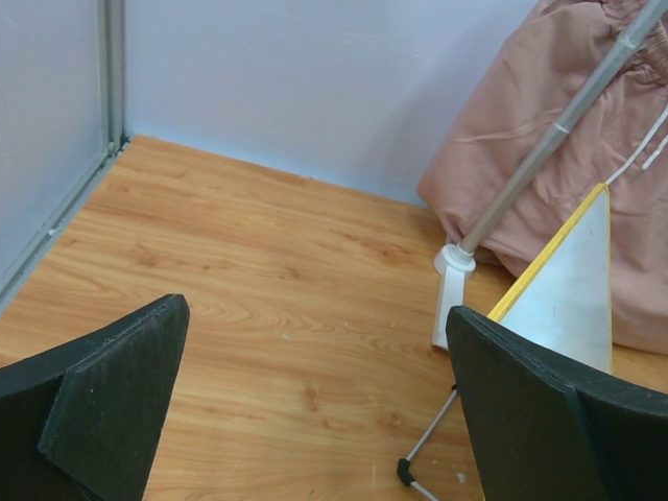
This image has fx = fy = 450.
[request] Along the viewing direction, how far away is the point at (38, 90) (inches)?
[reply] 19.8
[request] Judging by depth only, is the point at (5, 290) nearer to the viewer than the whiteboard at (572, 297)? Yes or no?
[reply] no
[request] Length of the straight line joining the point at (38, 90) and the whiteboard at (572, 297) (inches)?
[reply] 23.5
